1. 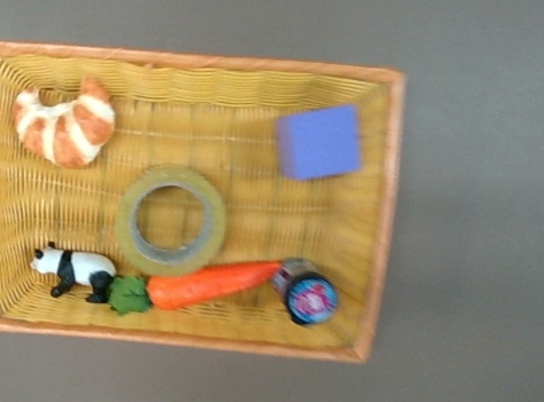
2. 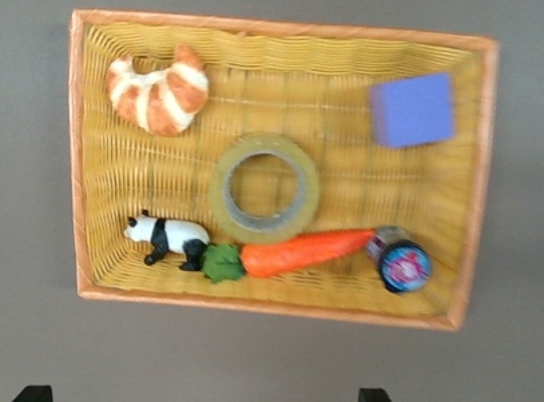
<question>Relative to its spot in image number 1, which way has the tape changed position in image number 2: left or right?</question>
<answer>Right.</answer>
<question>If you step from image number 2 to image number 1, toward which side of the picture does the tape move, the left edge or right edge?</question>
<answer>Left edge.</answer>
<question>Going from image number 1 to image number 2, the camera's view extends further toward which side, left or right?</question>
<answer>Left.</answer>
